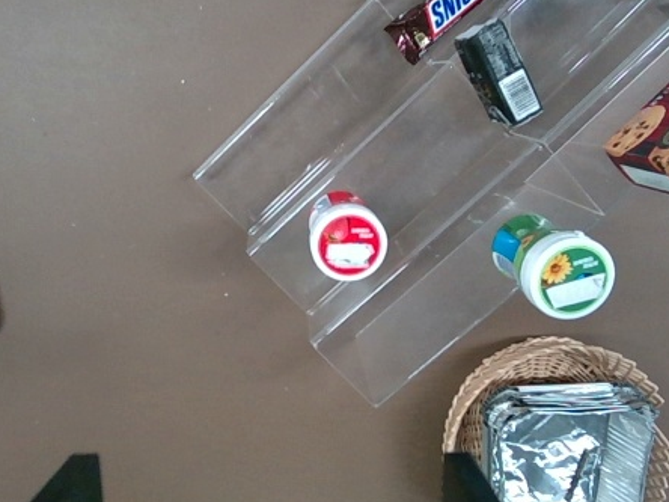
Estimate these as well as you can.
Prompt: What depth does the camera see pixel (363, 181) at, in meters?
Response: The camera is 0.581 m from pixel (363, 181).

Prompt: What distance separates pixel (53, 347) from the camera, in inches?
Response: Approximately 23.9 in.

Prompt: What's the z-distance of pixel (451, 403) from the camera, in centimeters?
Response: Estimated at 65.3 cm.

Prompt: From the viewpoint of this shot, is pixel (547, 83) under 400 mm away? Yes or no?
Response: no

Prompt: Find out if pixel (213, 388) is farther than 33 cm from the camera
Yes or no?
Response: yes

